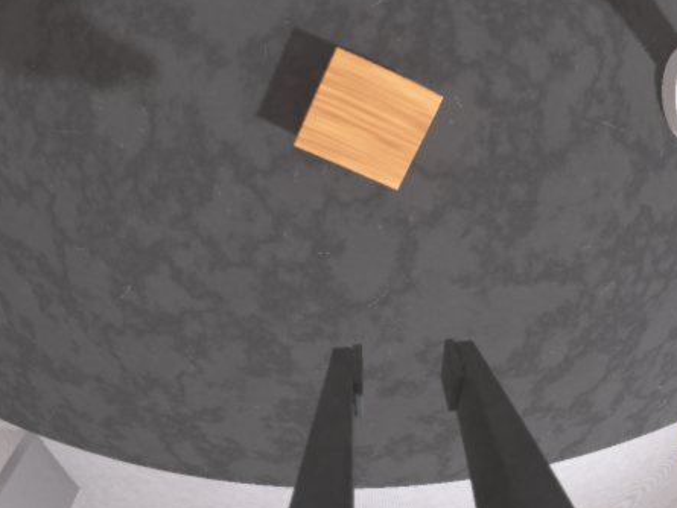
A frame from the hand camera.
Input: Is the distance from the camera to the surface at (352, 187) smaller than the distance from the camera to the block at (367, 119)?
Output: no
Input: the depth at the surface at (201, 312) (cm)? No need to be exact. Answer in a sentence.
Output: It's roughly 31 cm from the lens.
Input: Are the camera and the surface at (44, 248) more than 20 cm apart?
Output: yes
Input: How long would a straight line from the block at (367, 119) to the surface at (87, 309) be (cm)? No need to be exact. Tell me briefly.
Output: Estimated: 31 cm.
Input: How far into the scene is the surface at (87, 309), counting from the camera (cm)? No need to be exact. Tell me briefly.
Output: Roughly 32 cm from the viewpoint.
